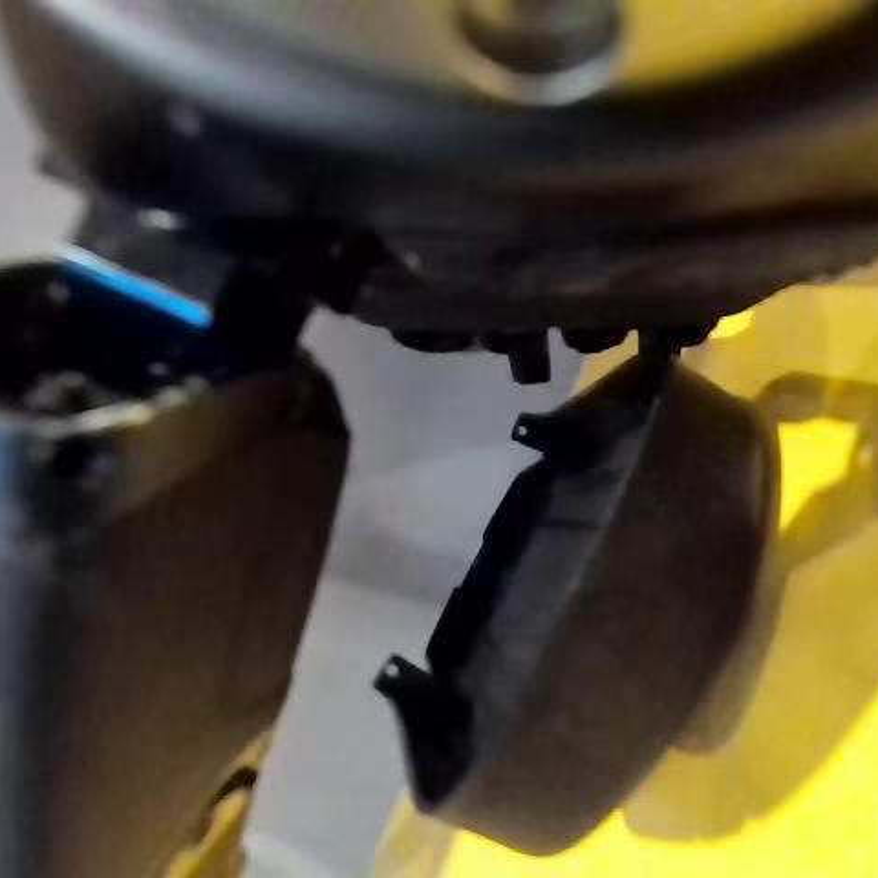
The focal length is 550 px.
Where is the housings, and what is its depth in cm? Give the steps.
Position in the image: (611, 606)
Edges: (467, 829), (711, 383)
Span in the image = sqrt((711 - 467)^2 + (829 - 383)^2) = 508 px
Actual span: about 10.3 cm
Depth = focal length * actual span / span in the image = 550 * 10.3 / 508 = 11.2 cm
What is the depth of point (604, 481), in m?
0.111
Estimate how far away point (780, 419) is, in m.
0.149
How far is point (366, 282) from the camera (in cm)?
6.3
